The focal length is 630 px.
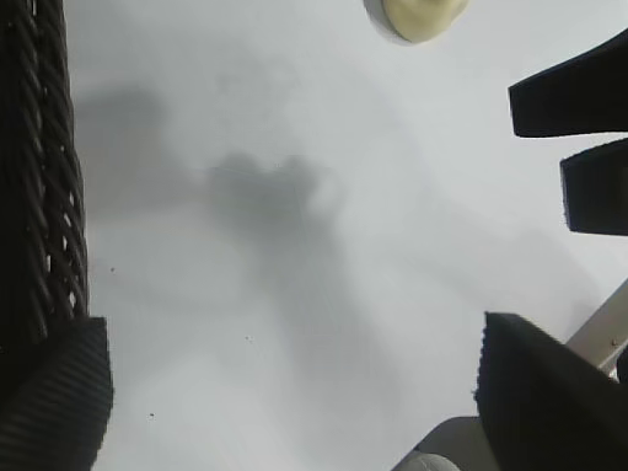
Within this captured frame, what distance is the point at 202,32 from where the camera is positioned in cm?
35.5

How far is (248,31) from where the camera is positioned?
1.219 feet

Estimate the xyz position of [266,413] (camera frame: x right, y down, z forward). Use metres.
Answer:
(-0.025, 0.093, 0.334)

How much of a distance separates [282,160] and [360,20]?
0.398ft

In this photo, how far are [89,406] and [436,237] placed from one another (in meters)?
0.334

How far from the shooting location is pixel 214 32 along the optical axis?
0.360m

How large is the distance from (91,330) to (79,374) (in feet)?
0.033

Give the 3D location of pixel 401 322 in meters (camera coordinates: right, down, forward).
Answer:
(0.053, 0.053, 0.391)

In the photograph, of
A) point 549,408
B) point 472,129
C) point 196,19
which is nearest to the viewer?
point 549,408

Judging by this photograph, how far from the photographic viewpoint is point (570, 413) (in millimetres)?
96

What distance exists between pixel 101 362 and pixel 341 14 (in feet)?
1.135

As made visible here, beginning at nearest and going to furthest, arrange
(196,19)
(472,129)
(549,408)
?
1. (549,408)
2. (196,19)
3. (472,129)

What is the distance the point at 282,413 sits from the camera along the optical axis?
339 mm

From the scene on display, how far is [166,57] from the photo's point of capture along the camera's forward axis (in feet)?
1.120

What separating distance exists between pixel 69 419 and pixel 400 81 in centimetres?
36.6

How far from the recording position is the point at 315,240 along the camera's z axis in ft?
1.213

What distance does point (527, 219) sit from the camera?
0.467m

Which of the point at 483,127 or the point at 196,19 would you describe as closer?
the point at 196,19

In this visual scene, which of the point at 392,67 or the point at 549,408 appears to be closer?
the point at 549,408

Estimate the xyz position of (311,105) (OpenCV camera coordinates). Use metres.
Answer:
(-0.002, -0.080, 0.385)

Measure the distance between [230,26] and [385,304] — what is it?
0.619 feet

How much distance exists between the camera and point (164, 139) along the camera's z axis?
0.332 meters
